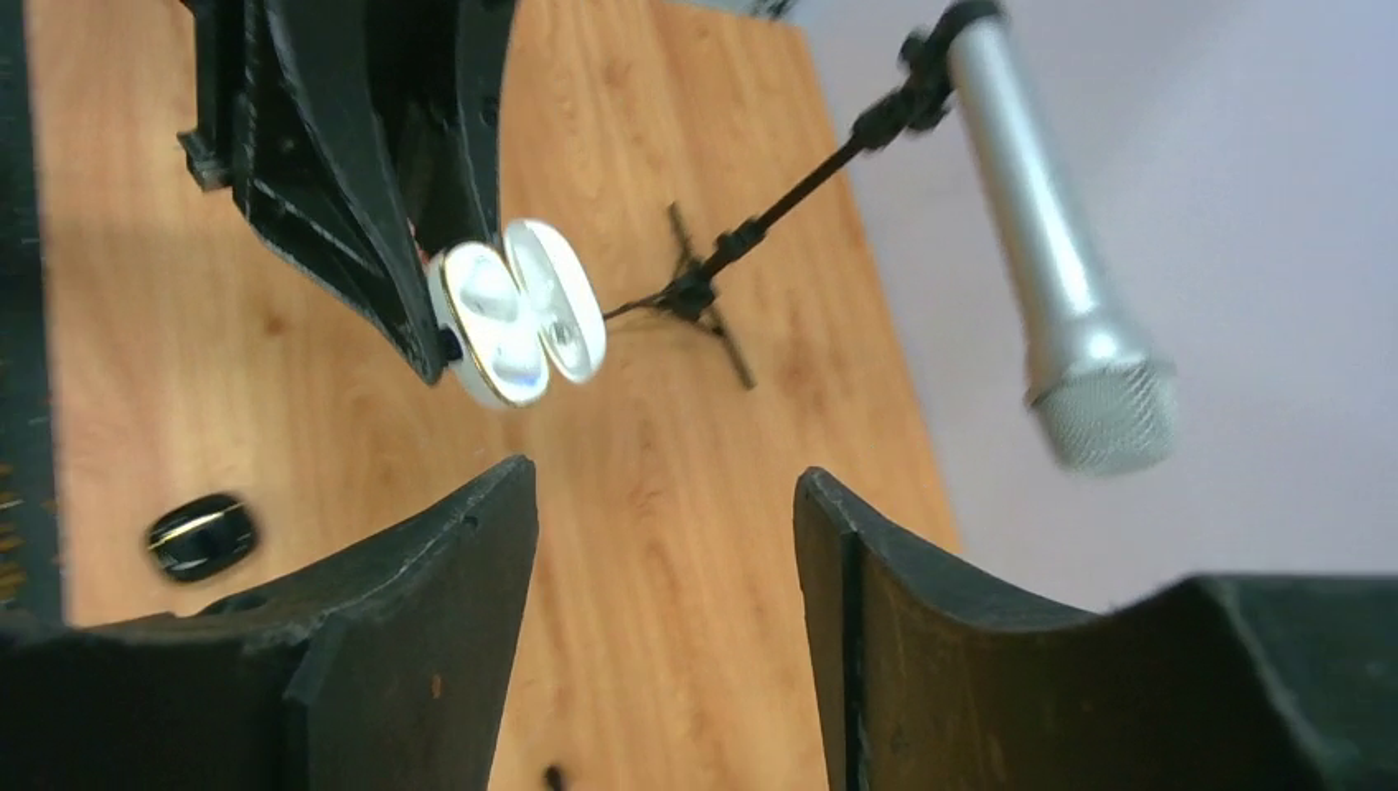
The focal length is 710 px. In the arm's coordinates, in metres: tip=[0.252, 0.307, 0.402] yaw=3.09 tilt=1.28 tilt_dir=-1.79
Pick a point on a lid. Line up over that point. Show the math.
Lid: pixel (541, 256)
Where the gripper would land: (401, 599)
Gap right in the picture ~ -0.015 m (measured parallel to the ground, though from here the point appears right of the landing spot)
Gap up in the picture ~ 0.078 m
Picture right, in the arm's axes = (cos(yaw), sin(yaw)) = (cos(3.09), sin(3.09)) = (-0.999, 0.052)
Picture up, in the arm's axes = (-sin(yaw), cos(yaw)) = (-0.052, -0.999)
Move = gap right * picture right + gap up * picture up = -0.015 * (-0.999, 0.052) + 0.078 * (-0.052, -0.999) = (0.011, -0.079) m
Target = tip + move = (0.252, 0.307) + (0.011, -0.079) = (0.263, 0.228) m
Length of the move = sqrt(0.011**2 + (-0.079)**2) = 0.080 m
Lined up to begin with (within 0.02 m)? 0.080 >= 0.02, so no
